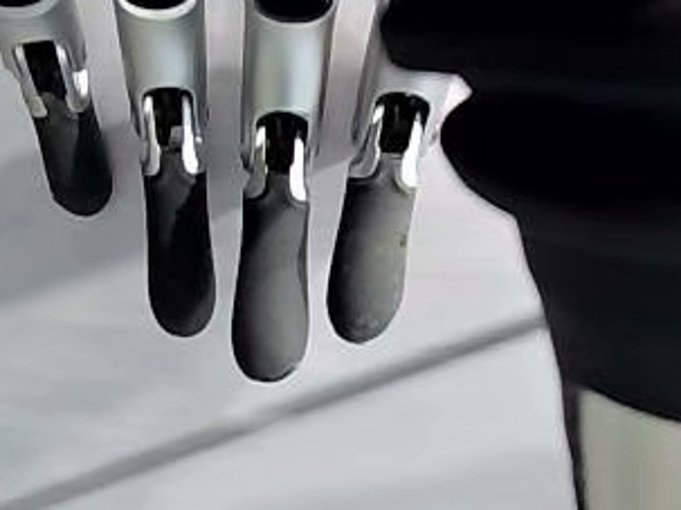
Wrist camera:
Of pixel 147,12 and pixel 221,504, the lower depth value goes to pixel 147,12.
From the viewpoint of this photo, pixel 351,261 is 0.16 m away.
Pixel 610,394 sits 0.09 m from the camera.
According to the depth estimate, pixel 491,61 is 0.07 m from the camera.
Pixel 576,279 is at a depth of 0.08 m.
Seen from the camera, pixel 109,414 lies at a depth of 0.23 m.
